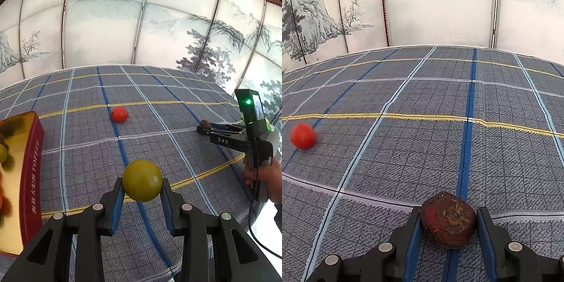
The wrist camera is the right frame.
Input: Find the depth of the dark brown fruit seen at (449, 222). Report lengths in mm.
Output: Close to 101 mm.
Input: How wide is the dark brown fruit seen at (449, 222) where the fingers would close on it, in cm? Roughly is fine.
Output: I'd put it at 4 cm.
